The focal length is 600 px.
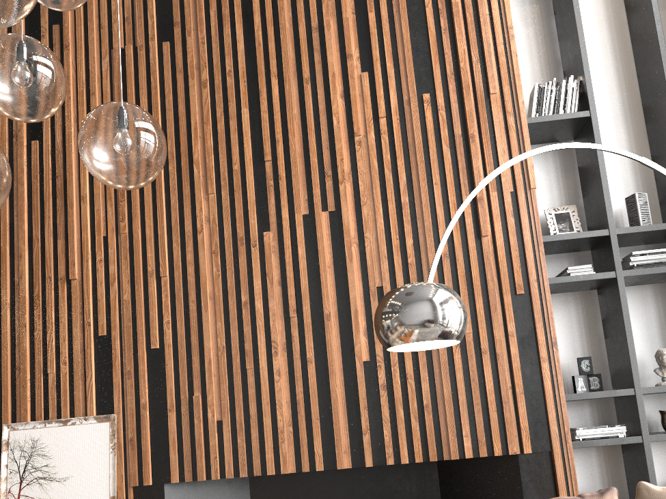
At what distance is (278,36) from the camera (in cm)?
429

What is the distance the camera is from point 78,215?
3996 millimetres

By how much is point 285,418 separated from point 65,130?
245cm

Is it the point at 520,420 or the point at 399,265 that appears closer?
the point at 520,420

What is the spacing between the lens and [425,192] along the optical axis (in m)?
3.87

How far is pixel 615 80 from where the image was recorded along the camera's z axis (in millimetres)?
4568

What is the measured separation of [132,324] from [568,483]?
282 cm

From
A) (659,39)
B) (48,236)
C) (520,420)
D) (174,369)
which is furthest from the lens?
(659,39)

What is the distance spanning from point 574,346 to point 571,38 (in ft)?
6.99

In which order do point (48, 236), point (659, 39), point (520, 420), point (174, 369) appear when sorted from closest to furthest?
point (520, 420), point (174, 369), point (48, 236), point (659, 39)

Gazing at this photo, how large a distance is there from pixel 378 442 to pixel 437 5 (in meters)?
2.88

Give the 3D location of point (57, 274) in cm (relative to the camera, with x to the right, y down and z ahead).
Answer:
(-179, 16, 390)

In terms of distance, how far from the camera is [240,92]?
4187 mm

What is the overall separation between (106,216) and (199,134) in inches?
32.2

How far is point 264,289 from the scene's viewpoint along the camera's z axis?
3779 millimetres

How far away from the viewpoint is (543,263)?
3.70 meters

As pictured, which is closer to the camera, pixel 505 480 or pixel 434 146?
pixel 505 480

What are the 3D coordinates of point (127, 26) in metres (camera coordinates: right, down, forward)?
(-1.41, -1.50, 4.37)

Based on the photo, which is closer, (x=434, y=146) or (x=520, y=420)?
(x=520, y=420)

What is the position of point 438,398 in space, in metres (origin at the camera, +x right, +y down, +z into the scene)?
(0.64, 0.89, 3.50)

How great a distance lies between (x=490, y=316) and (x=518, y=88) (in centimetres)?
149

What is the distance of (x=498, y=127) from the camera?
3974mm

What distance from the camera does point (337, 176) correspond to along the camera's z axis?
3969 millimetres
